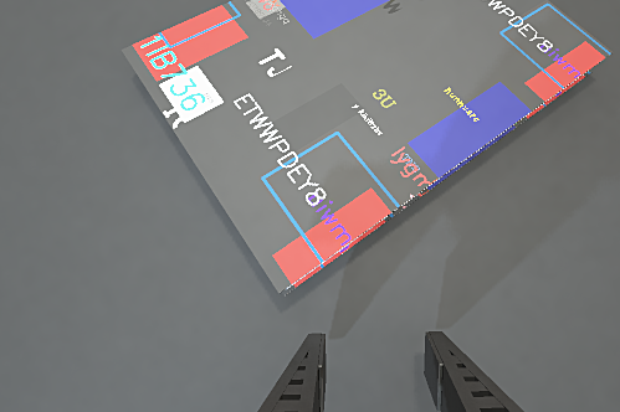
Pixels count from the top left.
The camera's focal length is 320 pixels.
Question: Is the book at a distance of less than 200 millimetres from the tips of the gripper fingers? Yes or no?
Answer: Yes.

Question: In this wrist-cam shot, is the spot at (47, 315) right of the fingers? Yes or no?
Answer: No.

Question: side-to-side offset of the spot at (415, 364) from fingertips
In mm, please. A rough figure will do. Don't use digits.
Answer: Right sixteen millimetres.

